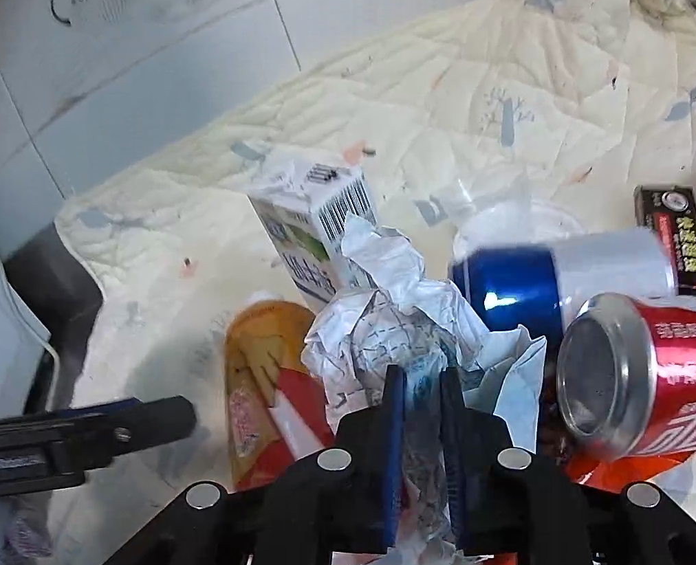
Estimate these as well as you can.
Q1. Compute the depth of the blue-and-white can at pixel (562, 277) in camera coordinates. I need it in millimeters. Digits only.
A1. 165

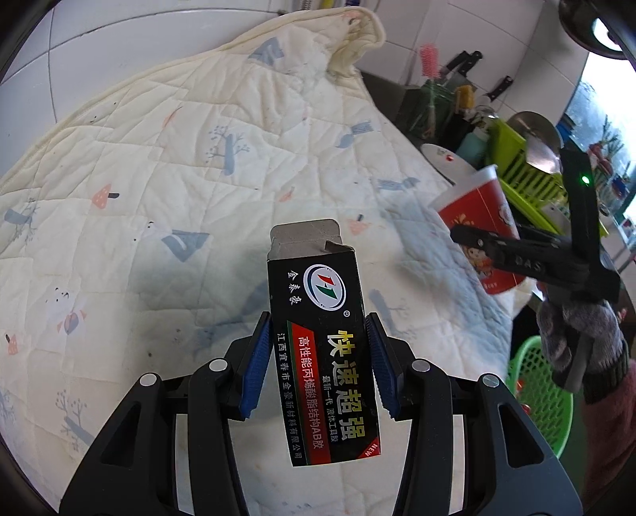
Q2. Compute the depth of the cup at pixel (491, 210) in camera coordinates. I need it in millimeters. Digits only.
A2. 181

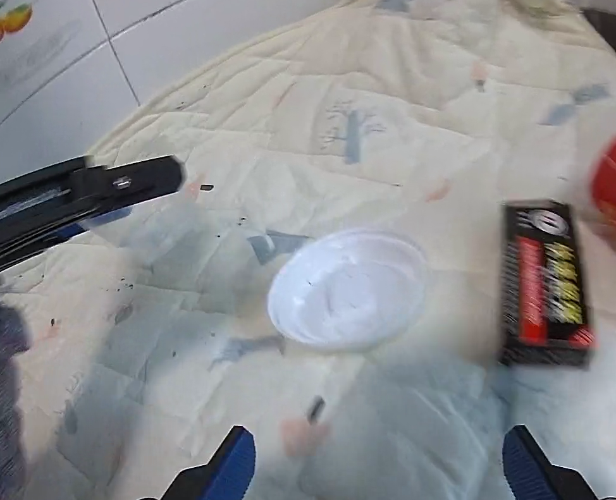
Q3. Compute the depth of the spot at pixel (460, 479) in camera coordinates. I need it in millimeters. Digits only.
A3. 126

